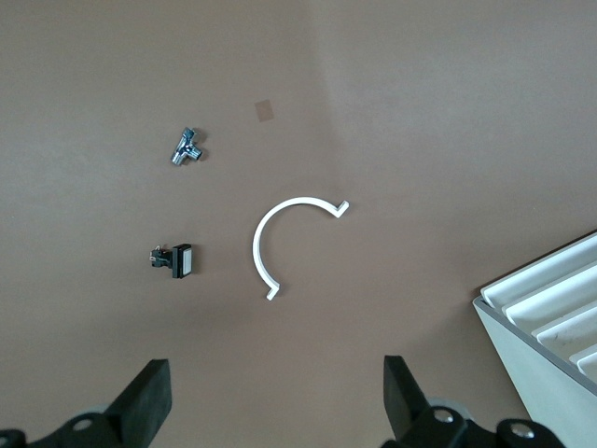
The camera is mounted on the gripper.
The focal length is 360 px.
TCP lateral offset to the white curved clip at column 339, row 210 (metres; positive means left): -0.068
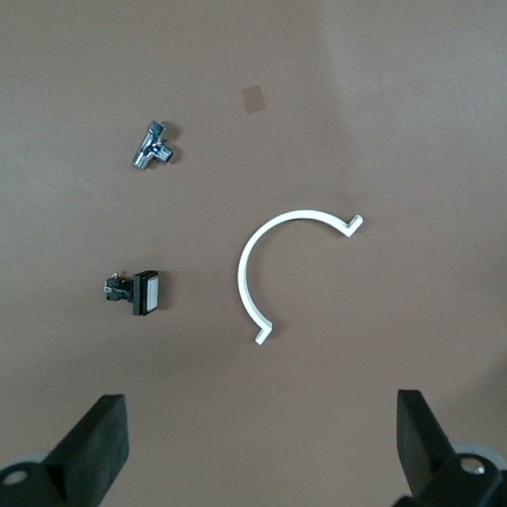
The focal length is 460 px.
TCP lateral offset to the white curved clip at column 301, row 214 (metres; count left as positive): -0.020
